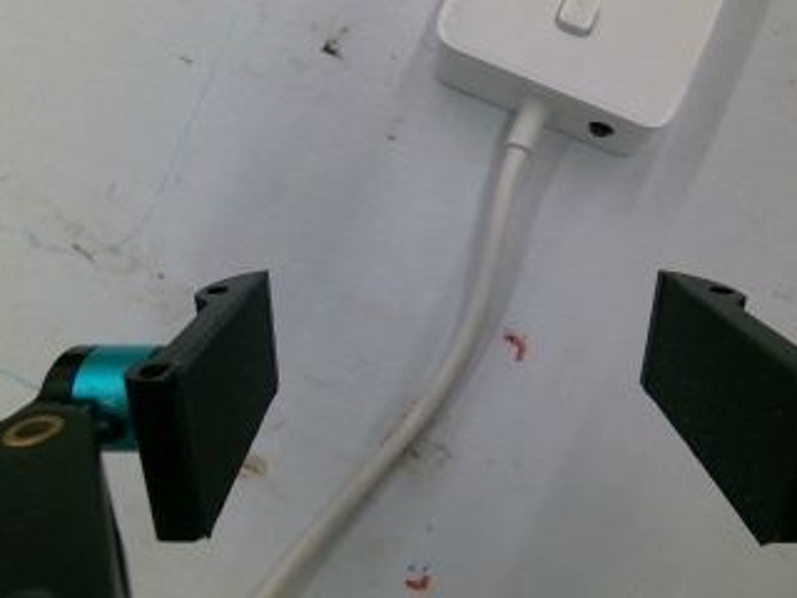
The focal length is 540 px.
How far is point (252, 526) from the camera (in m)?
0.20
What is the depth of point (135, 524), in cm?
20.6
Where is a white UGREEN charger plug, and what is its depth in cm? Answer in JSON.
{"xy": [598, 56], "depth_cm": 17.9}
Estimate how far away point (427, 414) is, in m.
0.20
